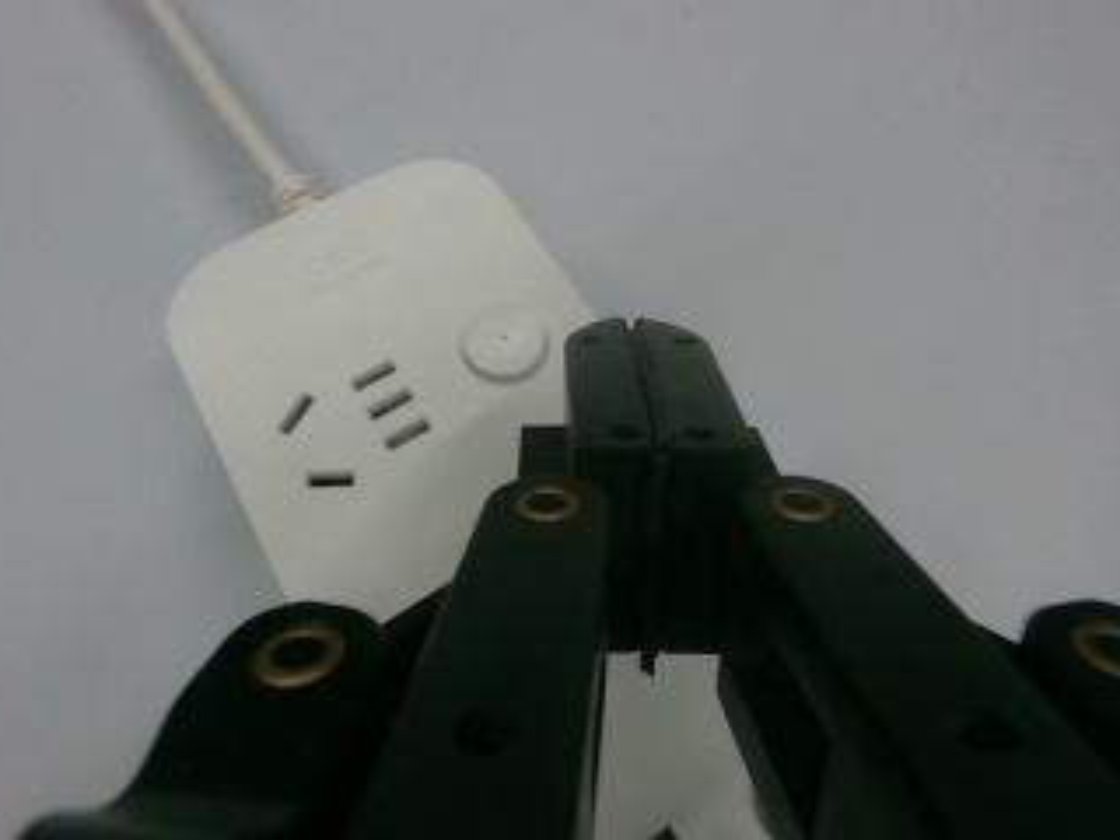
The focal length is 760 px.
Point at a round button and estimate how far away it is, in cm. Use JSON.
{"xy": [505, 344], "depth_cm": 13.0}
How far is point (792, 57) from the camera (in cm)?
20.4
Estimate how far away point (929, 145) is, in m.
0.19
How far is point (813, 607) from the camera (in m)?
0.06
